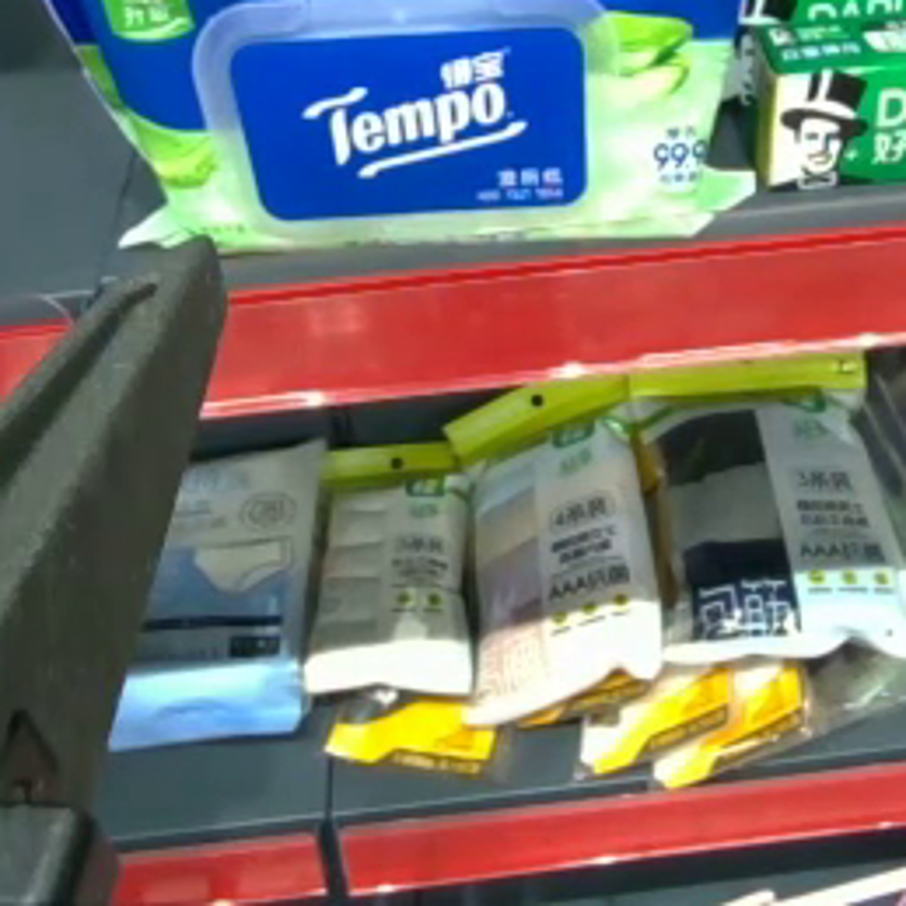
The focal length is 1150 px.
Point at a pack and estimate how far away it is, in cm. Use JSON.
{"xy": [407, 54], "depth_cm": 32.5}
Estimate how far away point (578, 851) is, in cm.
73.0
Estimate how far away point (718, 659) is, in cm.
67.9
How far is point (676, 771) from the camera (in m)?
0.71
